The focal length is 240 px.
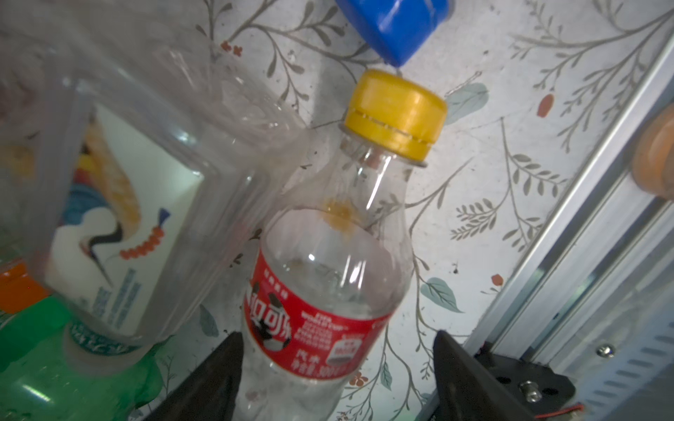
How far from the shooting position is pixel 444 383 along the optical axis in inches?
3.31

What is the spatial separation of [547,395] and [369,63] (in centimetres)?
23.5

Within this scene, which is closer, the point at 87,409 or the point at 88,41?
the point at 88,41

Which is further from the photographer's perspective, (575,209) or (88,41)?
(575,209)

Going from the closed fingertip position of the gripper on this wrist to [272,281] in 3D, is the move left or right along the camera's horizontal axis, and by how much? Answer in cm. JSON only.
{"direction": "left", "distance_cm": 2.0}

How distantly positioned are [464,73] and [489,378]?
0.342ft

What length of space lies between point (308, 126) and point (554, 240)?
0.141 meters

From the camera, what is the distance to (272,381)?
8.8 centimetres

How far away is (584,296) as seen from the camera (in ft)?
0.460

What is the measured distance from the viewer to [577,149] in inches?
4.26

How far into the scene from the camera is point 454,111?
0.105m

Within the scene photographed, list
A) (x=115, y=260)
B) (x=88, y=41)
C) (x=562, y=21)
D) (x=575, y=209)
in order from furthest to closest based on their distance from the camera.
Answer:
1. (x=575, y=209)
2. (x=562, y=21)
3. (x=115, y=260)
4. (x=88, y=41)

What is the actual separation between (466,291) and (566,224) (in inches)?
2.37

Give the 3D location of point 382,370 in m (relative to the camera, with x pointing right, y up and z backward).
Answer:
(0.034, -0.111, -0.175)

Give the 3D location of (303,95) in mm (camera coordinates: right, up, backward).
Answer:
(-15, 48, -105)

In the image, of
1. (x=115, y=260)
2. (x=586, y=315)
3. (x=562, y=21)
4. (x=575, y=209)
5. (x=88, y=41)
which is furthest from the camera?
(x=586, y=315)

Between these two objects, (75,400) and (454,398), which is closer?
(454,398)

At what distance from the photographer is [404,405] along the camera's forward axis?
0.191m

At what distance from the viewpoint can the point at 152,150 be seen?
54mm

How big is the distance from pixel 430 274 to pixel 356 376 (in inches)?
3.97

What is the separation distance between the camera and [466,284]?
0.462ft

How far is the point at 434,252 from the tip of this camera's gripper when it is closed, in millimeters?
74

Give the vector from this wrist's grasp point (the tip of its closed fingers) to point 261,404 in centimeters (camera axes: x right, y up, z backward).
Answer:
(-3.1, -2.5, -0.5)

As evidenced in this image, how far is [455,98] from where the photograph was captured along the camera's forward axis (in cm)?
10.3

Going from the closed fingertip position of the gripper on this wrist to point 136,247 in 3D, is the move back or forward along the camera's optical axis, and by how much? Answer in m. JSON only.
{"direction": "back", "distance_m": 0.028}

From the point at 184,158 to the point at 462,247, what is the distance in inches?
5.26

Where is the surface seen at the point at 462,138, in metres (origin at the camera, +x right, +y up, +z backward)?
(0.058, 0.031, -0.109)
